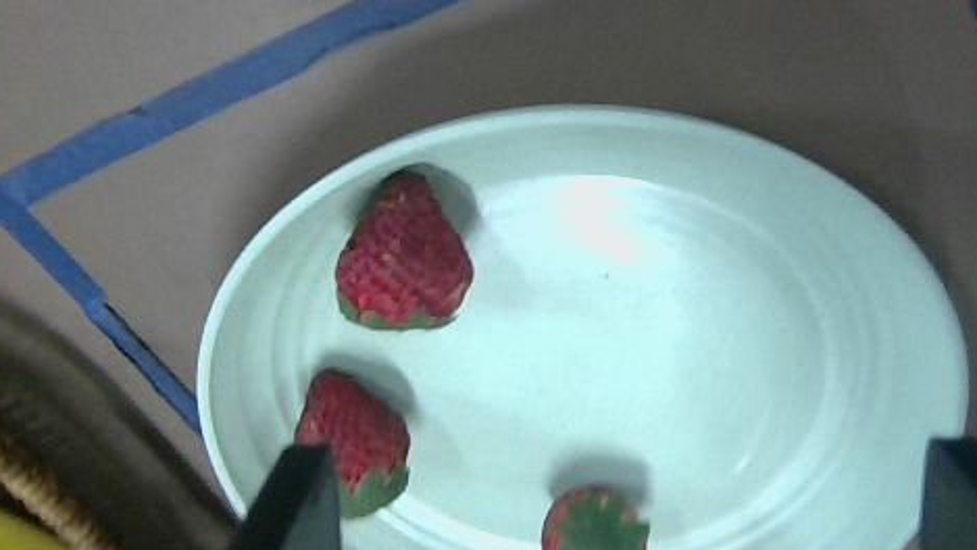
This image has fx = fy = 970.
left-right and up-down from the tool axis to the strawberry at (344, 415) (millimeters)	left: 69 / down: 30
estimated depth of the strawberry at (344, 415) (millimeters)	256
